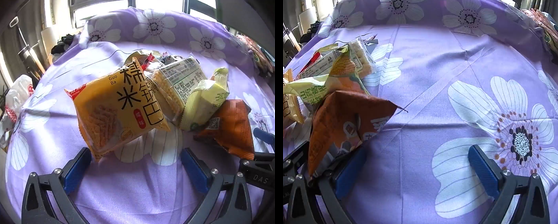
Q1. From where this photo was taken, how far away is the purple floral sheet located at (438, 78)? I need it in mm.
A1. 166

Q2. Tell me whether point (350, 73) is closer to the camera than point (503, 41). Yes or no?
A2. Yes.

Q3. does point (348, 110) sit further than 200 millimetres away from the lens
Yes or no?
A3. No.

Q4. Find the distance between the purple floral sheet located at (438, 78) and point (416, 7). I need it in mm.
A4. 411

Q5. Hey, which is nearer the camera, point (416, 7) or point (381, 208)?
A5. point (381, 208)

